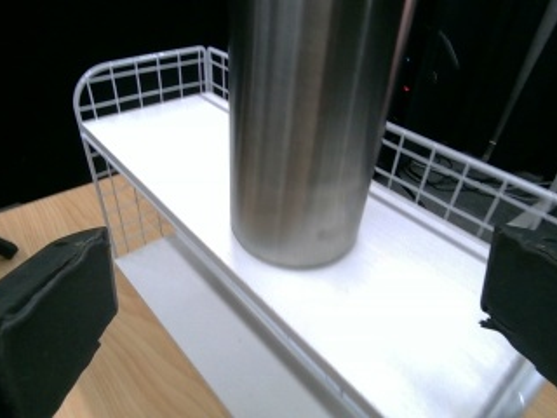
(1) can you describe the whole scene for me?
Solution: a brushed metal cylinder stands on the upper level of a white rack with wire grid sides, and the rack sits on a light wooden surface. dark gripper fingers poke in from the left and right edges. the background is mostly black, with some cables off to the right.
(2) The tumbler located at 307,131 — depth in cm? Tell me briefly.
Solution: I'd estimate 17.6 centimetres.
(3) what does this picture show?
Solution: a shiny metal cylinder standing on a white shelf with wire sides, seen between two dark gripper fingers.
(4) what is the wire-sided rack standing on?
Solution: a wooden surface
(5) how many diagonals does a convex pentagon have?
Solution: a convex pentagon has five diagonals.
